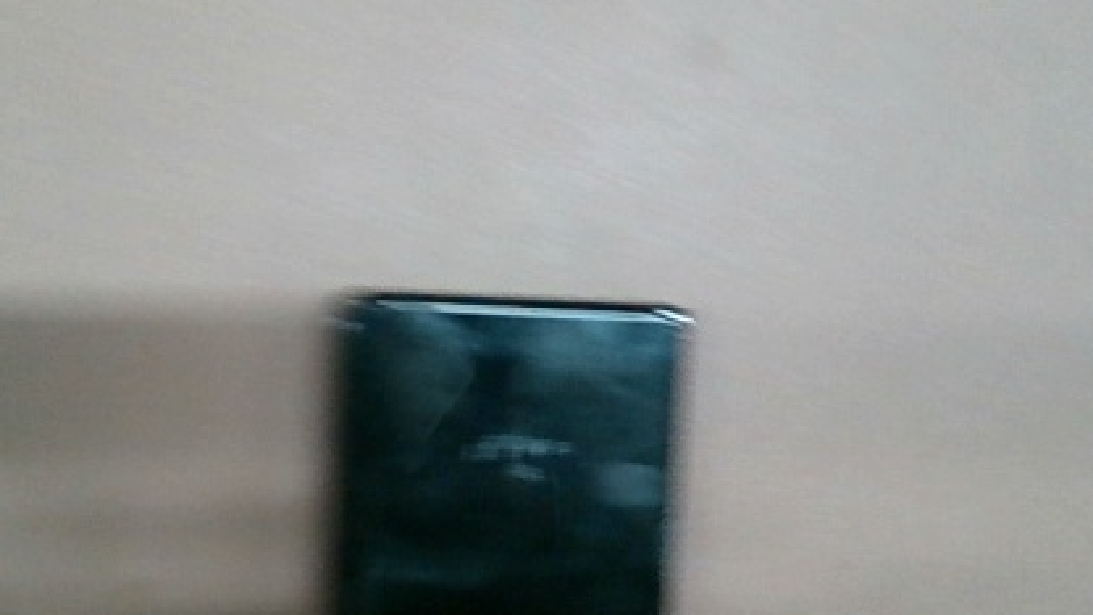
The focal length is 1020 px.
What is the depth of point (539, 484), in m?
0.22
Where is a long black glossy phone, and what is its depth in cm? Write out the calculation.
Location: (503, 427)
Endpoints: (333, 599), (661, 614)
Span in pixels = sqrt((661 - 333)^2 + (614 - 599)^2) = 328 px
Real span: about 7.3 cm
Distance from the camera = focal length * real span / span in pixels = 1020 * 7.3 / 328 = 22.7 cm
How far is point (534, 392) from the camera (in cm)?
22.1
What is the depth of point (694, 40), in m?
0.23
